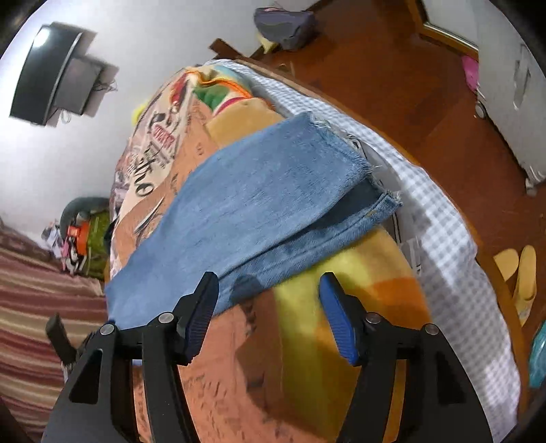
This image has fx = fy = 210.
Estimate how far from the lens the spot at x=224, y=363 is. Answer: Approximately 10.4 centimeters.
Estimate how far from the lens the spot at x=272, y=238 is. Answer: Approximately 13.4 centimeters.
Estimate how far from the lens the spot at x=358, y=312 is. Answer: Approximately 7.8 centimeters.
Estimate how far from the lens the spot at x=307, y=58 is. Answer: Approximately 95.5 centimeters.
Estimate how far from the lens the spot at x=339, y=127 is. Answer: Approximately 30.4 centimeters.
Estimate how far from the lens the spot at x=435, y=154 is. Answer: Approximately 52.7 centimeters.
